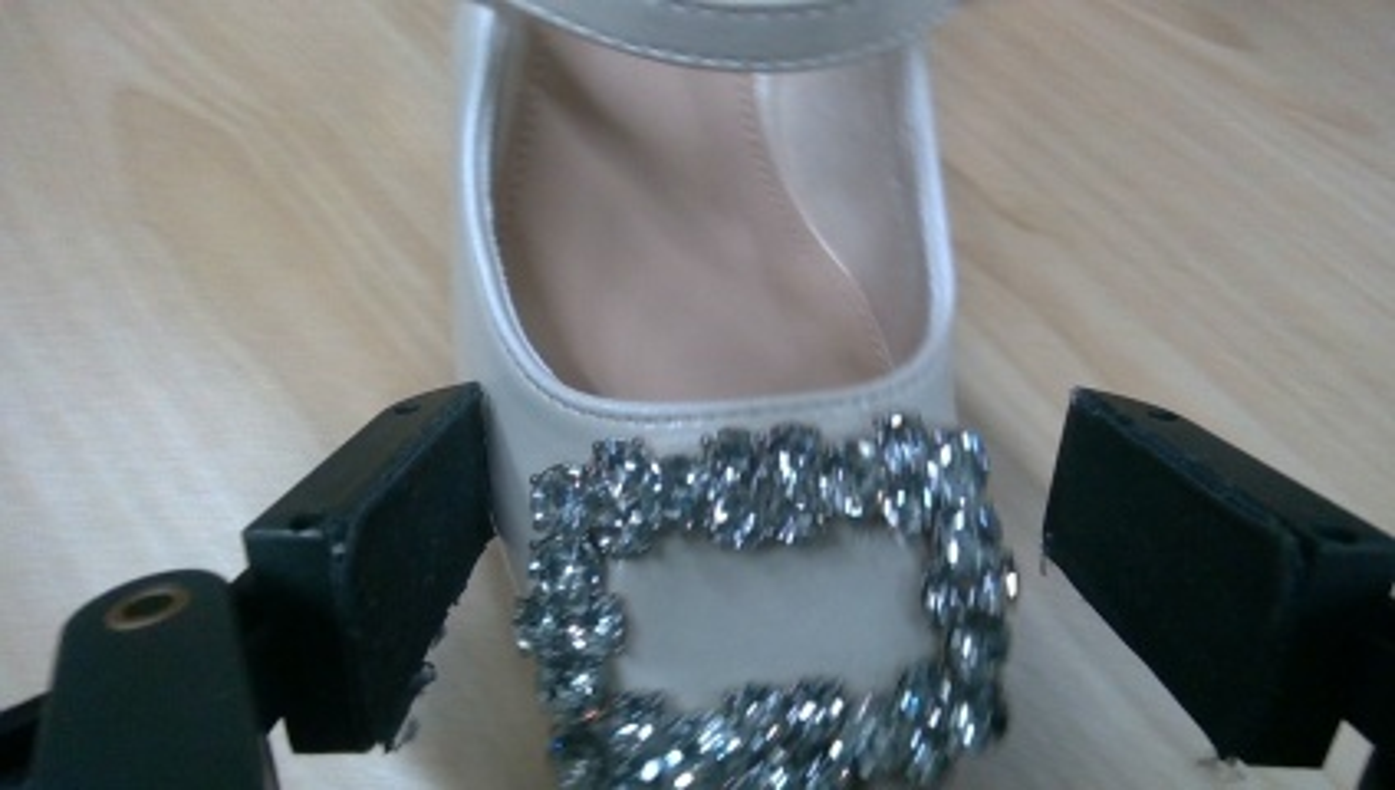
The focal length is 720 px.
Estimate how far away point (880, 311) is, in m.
0.134
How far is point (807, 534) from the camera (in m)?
0.091
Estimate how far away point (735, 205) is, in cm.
14.4
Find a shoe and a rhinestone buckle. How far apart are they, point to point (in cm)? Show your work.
Shoe: pixel (748, 521), depth ≈ 9.0 cm
Rhinestone buckle: pixel (771, 485), depth ≈ 9.1 cm
Difference in the image plane ≈ 0.5 cm
Depth difference = 9.1 - 9.0 = 0.1 cm
Straight-line distance = √(difference in the image plane² + depth difference²) = √(0.5² + 0.1²) = 0.5 cm
